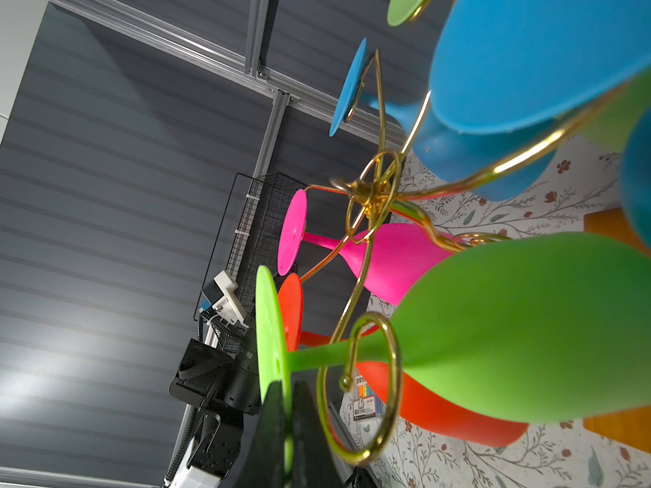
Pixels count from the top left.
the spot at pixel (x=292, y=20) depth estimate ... 0.519 m
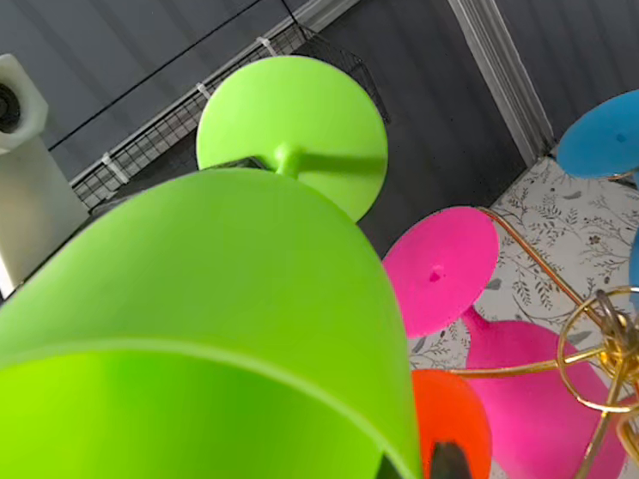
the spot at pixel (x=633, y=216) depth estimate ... 0.672 m
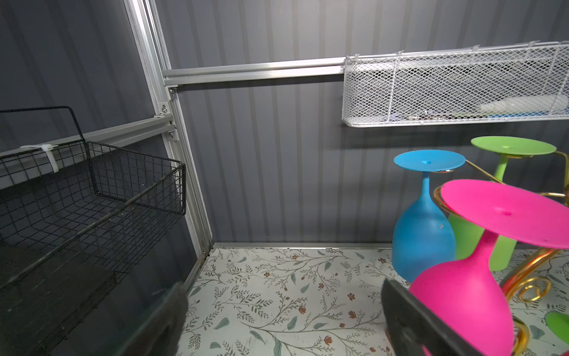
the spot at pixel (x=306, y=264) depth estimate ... 0.547 m
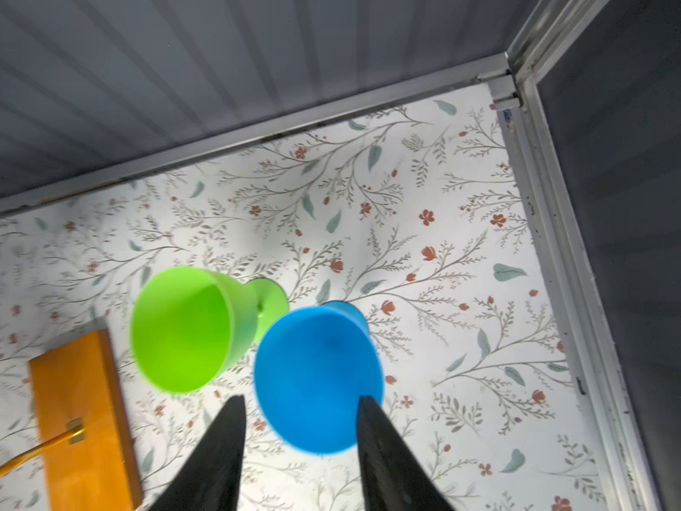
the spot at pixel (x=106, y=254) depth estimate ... 0.375 m
